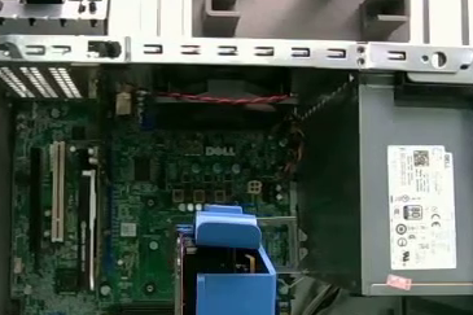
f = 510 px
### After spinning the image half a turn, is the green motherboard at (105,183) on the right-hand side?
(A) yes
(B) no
(A)

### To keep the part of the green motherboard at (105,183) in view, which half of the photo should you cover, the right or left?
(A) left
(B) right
(B)

